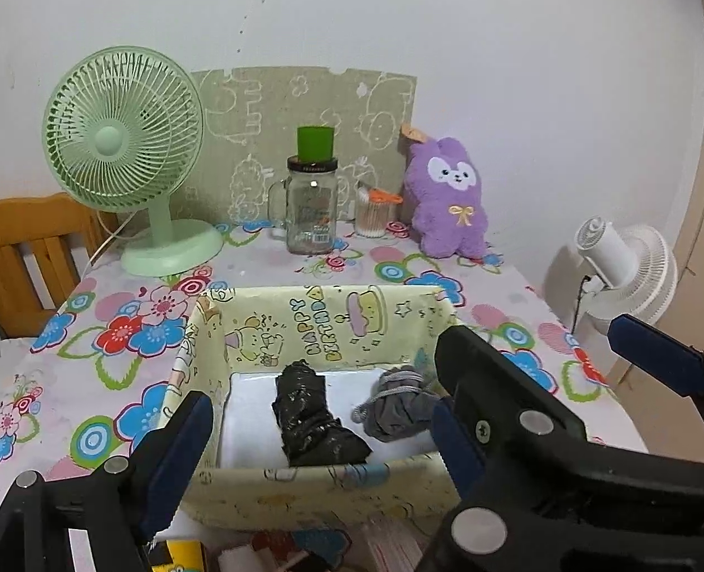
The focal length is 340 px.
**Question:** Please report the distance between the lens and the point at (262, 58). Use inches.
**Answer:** 18.0 inches

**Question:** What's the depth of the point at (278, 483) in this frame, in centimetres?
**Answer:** 13.0 centimetres

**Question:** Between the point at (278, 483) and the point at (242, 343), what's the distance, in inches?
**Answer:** 6.1 inches

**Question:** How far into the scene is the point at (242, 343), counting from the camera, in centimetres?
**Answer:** 26.9 centimetres

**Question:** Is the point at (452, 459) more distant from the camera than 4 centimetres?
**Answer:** yep

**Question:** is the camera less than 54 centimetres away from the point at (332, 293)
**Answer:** yep

